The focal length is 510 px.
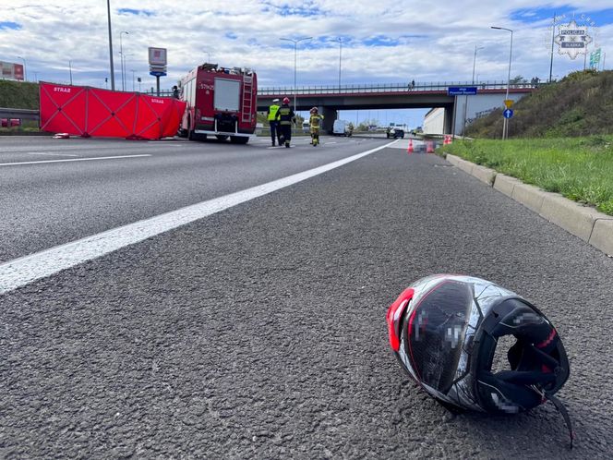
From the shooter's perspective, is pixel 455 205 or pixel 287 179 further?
pixel 287 179

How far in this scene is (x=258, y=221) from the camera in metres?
4.57

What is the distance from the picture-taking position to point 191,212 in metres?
4.82

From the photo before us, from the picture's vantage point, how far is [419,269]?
3221mm

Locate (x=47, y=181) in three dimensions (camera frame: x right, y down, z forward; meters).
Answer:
(-3.39, -0.63, 6.74)

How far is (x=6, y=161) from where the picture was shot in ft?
30.2

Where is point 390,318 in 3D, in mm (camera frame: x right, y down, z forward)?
(290, 303, 1771)

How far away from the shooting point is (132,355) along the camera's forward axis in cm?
191

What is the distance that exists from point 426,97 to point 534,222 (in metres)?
66.7

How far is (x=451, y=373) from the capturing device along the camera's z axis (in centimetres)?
149

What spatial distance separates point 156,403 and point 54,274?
145 cm

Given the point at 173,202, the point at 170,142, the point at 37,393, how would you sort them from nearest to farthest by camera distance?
the point at 37,393, the point at 173,202, the point at 170,142

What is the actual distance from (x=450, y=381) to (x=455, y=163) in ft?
43.1

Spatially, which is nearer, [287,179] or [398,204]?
[398,204]

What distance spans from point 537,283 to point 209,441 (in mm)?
2326

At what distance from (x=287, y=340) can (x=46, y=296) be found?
120 centimetres

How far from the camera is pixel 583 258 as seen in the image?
3820 millimetres

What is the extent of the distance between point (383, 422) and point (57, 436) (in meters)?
0.94

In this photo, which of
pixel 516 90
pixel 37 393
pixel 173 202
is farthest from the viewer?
pixel 516 90

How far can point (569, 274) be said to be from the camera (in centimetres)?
333

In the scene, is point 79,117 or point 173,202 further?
point 79,117

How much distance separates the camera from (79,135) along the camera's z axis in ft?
68.1

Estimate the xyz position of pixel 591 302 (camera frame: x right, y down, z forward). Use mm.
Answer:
(1539, 392, 2783)
